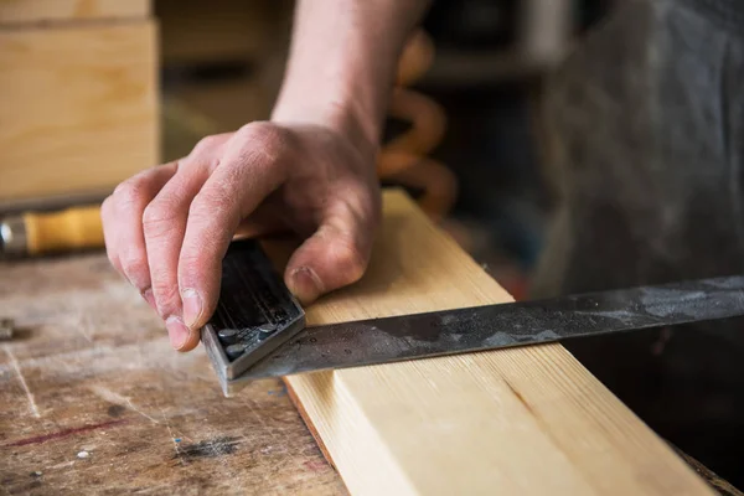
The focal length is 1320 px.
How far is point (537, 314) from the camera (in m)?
0.25
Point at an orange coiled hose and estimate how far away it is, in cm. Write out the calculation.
Position in the image: (419, 135)
Edge pixels: (409, 41), (432, 217)
Apparent size = √((432 - 409)² + (217 - 41)²) = 177 px
True size ≈ 9.5 cm
Depth = focal length × true size / apparent size = 1320 × 9.5 / 177 = 70.8 cm
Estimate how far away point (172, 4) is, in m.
0.59
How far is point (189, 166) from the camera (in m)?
0.27
